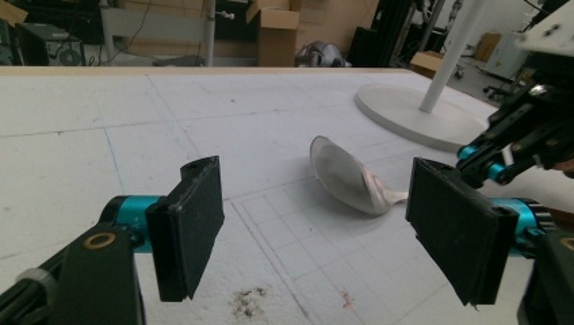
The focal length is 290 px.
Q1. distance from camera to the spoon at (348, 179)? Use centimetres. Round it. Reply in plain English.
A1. The distance from the camera to the spoon at (348, 179) is 22 centimetres.

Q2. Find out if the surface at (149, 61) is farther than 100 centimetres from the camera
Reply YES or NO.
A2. YES

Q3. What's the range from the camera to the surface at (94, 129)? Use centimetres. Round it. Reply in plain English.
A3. The range from the camera to the surface at (94, 129) is 26 centimetres.

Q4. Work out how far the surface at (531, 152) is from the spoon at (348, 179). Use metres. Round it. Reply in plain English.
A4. The actual distance between the surface at (531, 152) and the spoon at (348, 179) is close to 0.16 metres.

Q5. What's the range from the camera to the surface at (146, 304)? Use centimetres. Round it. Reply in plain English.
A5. The surface at (146, 304) sits 15 centimetres from the camera.

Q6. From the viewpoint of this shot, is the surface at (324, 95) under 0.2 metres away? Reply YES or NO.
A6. NO

